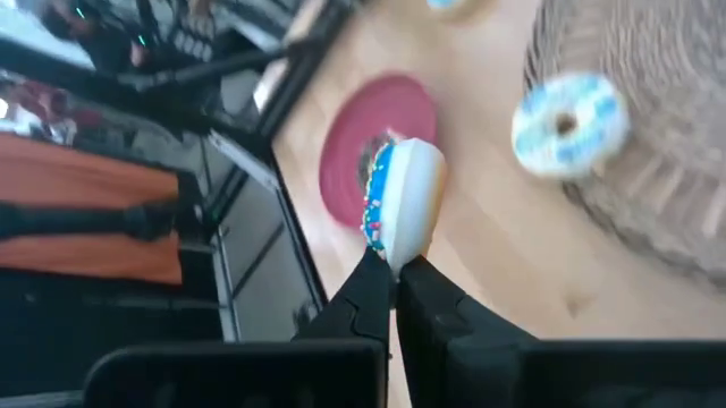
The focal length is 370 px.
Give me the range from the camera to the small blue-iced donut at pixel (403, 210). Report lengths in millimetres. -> ~92 mm
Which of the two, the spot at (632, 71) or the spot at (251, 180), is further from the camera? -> the spot at (251, 180)
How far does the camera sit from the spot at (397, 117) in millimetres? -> ~457 mm
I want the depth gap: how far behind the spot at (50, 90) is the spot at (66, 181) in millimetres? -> ~1628 mm
